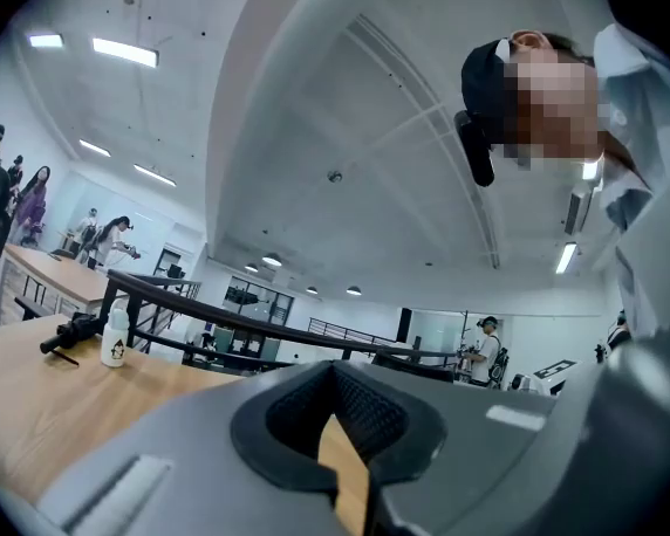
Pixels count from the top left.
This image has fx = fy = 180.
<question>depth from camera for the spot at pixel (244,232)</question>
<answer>5.38 metres</answer>
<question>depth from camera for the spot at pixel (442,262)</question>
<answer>4.57 metres</answer>
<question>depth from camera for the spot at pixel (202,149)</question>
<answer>2.77 metres</answer>
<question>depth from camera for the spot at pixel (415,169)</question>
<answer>2.39 metres</answer>
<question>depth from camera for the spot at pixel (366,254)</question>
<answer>5.17 metres</answer>
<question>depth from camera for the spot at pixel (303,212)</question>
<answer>4.04 metres</answer>
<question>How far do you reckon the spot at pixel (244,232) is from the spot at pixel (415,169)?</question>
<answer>5.18 metres</answer>
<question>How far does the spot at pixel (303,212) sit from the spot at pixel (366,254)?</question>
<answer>2.20 metres</answer>
